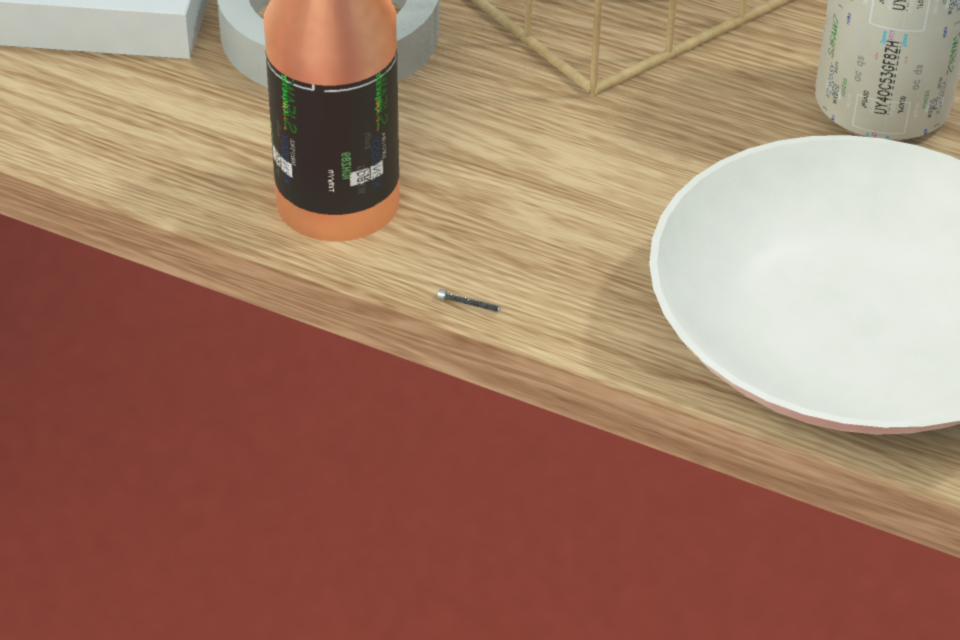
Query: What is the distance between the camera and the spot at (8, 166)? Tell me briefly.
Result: Somewhere near 96.9 centimeters.
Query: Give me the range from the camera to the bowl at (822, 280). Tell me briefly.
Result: It's 91.6 centimeters away.
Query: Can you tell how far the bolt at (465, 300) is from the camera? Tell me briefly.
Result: Estimated at 90.6 centimeters.
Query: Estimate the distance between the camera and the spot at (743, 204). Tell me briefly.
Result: Maybe 92.3 centimeters.
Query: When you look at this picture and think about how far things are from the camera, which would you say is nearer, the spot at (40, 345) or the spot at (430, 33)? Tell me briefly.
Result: The nearer one is the spot at (430, 33).
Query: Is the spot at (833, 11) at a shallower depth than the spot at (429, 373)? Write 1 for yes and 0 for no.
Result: 1
